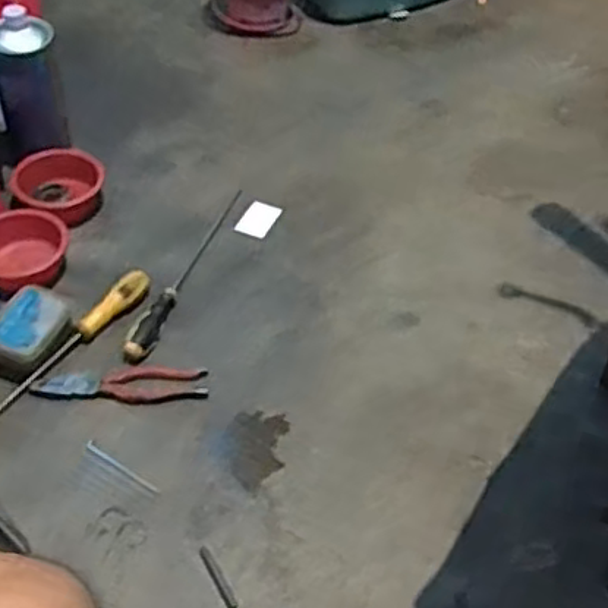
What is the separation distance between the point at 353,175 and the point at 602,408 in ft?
1.772

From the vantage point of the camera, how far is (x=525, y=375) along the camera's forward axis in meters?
1.048

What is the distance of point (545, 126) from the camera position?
1.455m

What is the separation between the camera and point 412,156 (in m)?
1.357

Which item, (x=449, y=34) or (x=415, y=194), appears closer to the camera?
(x=415, y=194)

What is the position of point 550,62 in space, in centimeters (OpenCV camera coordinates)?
(46.1, -45.2, 156.4)

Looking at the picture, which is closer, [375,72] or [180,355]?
[180,355]

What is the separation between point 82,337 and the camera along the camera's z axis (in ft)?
3.391

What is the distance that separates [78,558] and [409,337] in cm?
49.8

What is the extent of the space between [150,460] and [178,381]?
11.6 centimetres

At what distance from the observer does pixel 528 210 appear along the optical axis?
1.284 m

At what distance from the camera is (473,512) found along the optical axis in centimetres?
90.4

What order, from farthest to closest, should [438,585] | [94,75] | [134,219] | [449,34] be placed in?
[449,34], [94,75], [134,219], [438,585]

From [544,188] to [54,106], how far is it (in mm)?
772

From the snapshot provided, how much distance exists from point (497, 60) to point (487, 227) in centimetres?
45.9

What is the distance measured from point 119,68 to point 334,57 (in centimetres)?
38.4

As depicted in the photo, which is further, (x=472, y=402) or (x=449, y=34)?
(x=449, y=34)

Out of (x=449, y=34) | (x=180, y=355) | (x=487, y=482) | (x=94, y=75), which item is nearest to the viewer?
(x=487, y=482)

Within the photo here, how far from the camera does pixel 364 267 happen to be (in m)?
1.173

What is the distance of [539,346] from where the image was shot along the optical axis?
42.70 inches

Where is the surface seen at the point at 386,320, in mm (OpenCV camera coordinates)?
(110, 22, 1108)

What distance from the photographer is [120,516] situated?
0.884 meters

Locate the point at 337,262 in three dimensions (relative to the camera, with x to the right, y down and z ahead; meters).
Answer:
(0.048, -0.058, 1.177)
